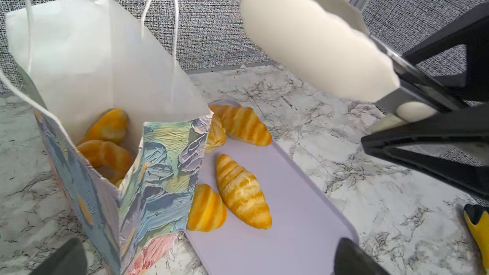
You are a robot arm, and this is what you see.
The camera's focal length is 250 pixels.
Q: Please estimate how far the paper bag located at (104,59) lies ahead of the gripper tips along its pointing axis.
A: About 11.2in.
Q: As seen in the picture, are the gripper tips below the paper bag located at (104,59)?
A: Yes.
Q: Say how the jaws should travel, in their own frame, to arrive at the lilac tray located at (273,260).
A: Right 4.2in, then down 11.6in, then forward 7.7in.
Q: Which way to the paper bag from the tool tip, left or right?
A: Left.
